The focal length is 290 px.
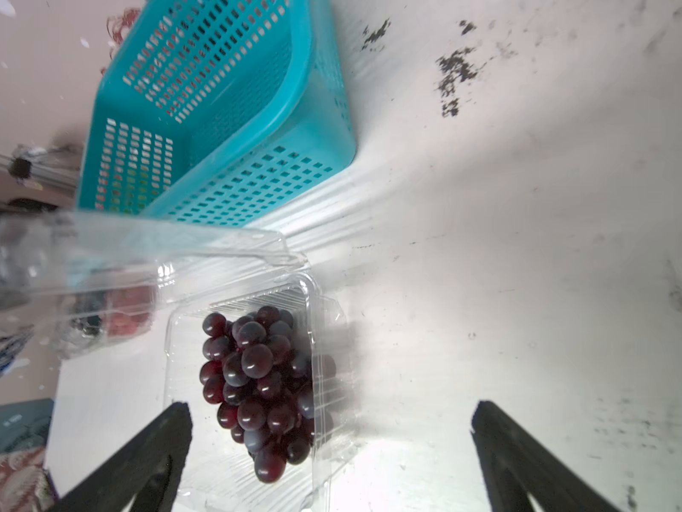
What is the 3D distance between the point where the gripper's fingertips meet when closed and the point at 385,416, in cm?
10.6

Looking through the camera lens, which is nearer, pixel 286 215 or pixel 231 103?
pixel 286 215

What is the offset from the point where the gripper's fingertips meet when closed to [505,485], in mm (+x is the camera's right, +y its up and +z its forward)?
(49, -11, -12)

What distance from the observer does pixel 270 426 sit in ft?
0.568

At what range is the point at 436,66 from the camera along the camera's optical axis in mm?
210

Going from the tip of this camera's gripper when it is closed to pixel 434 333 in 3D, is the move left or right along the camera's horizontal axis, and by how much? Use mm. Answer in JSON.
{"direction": "right", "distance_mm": 60}

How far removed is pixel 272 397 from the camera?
0.176 m

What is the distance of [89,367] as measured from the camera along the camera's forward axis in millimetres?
486

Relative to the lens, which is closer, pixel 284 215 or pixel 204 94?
pixel 284 215

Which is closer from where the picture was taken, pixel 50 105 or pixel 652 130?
pixel 652 130

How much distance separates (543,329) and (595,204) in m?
0.063

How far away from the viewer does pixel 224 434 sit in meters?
0.266

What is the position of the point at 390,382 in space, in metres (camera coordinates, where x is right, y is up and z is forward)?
(0.032, -0.076, 0.188)

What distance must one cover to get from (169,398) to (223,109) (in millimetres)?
339

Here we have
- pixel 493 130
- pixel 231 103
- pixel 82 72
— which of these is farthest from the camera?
pixel 82 72

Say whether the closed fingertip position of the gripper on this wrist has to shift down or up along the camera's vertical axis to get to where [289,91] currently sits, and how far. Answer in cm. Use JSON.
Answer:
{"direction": "up", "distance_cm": 12.0}

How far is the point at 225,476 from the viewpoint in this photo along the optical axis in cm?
25.7

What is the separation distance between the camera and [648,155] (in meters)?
0.139

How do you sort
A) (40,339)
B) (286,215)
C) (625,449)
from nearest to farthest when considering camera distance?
1. (625,449)
2. (286,215)
3. (40,339)

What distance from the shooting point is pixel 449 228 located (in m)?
0.184

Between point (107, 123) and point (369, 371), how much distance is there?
0.438 metres

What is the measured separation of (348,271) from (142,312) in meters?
0.330

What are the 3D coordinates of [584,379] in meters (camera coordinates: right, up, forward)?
(0.113, -0.054, 0.138)

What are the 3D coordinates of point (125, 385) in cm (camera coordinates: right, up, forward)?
(-30.5, -17.1, 39.7)

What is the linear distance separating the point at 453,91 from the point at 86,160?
1.357ft

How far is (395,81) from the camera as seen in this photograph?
228 mm

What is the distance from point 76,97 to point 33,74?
0.180 ft
